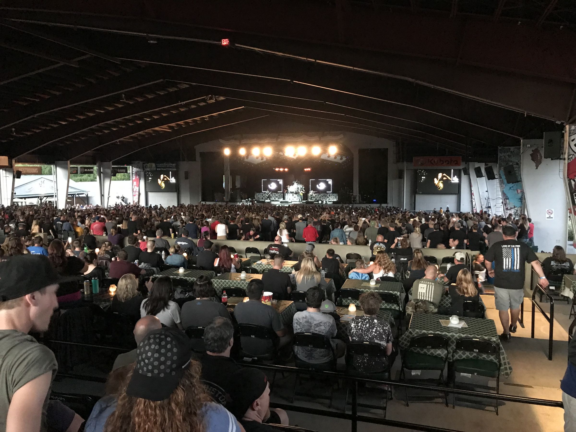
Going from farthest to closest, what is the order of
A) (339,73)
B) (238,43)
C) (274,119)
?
(274,119), (339,73), (238,43)

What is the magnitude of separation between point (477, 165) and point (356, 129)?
8240mm

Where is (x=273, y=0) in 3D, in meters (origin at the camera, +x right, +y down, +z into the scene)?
(-0.26, -3.99, 7.77)

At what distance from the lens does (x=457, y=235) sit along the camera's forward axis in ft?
37.7

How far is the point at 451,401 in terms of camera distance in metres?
4.86

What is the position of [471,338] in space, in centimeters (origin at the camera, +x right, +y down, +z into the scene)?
(205, 137, 471)

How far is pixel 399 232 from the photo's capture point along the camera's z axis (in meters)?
12.6

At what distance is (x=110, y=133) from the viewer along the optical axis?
2623cm

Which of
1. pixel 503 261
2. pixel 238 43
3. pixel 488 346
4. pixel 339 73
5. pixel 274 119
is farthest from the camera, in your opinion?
pixel 274 119

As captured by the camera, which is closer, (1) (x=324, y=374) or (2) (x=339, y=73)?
(1) (x=324, y=374)

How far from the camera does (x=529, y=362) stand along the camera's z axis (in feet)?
18.8

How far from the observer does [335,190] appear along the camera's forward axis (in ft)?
121

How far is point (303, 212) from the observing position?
69.4ft

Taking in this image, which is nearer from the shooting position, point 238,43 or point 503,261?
point 503,261

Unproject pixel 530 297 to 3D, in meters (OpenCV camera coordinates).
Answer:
(5.57, 1.86, 9.65)

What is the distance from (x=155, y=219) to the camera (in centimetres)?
1566

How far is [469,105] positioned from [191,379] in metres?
12.2

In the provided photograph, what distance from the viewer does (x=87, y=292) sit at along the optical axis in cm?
630

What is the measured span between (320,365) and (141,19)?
23.3 ft

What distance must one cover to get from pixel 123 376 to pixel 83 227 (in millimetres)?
13340

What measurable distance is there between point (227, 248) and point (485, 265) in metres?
5.11

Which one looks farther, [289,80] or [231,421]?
[289,80]

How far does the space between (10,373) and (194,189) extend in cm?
3492
